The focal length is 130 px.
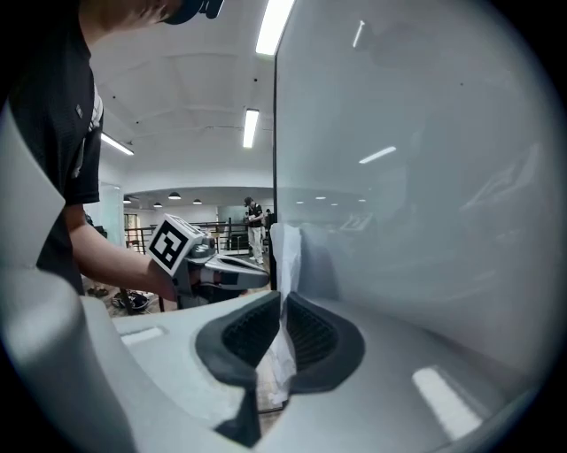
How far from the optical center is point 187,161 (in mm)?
3311

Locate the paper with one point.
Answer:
(285, 251)

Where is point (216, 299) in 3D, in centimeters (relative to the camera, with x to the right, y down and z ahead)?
(-11.8, 12.8, 20.2)

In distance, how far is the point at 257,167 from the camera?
395.2cm

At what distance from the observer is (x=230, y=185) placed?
3809 mm

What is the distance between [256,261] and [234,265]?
11.942 feet

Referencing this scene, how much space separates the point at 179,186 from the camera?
339.9 centimetres

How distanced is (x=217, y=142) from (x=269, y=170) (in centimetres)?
187.0

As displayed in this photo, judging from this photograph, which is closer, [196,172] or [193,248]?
[193,248]

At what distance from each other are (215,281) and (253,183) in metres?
4.17

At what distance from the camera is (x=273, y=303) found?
9.3cm

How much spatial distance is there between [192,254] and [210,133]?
172.04 inches

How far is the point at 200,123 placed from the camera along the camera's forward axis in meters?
2.62

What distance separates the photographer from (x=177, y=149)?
10.209 ft

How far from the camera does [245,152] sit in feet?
12.32

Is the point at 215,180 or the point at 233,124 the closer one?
the point at 233,124

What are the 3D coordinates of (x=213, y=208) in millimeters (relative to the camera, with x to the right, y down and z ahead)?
(-2588, -663, 4575)

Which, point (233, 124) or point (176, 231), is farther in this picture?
point (233, 124)
